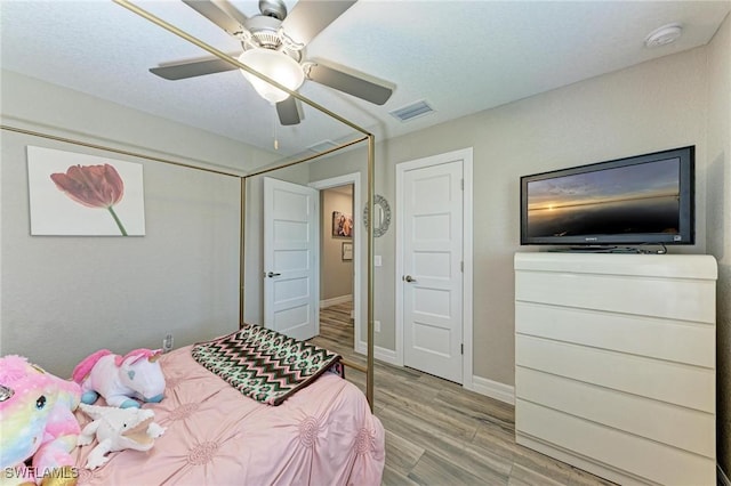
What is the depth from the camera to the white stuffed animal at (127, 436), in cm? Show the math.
Opposite edges: (80, 433), (163, 433)
Real size across the line of sight ≈ 33.3 cm
Size in pixels = 163 - 80 = 83 px
Focal length ≈ 270 px
Distance = focal length × real size / size in pixels = 270 × 33.3 / 83 = 108.3 cm
